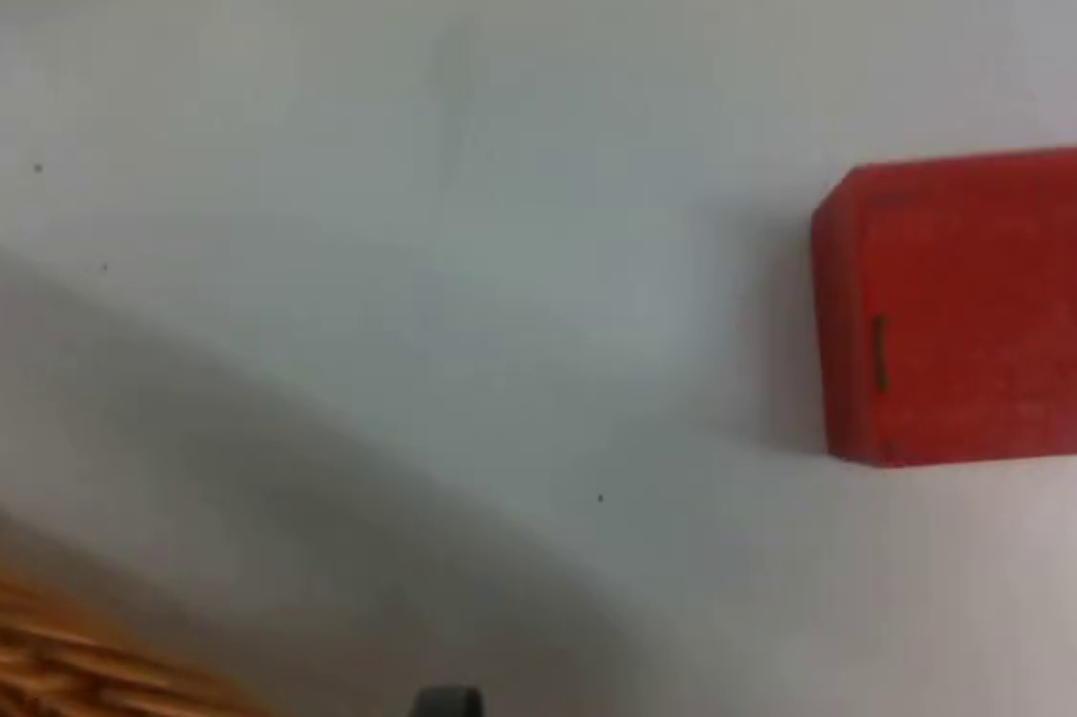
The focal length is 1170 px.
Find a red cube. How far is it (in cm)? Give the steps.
Location: (968, 310)
Endpoints: (960, 157), (982, 460)
Size in pixels = √((982 − 960)² + (460 − 157)²) = 304 px
Actual size ≈ 4.7 cm
Depth = focal length × actual size / size in pixels = 1170 × 4.7 / 304 = 18.1 cm
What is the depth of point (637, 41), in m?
0.235
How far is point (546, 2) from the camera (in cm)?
23.7
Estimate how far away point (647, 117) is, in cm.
23.5
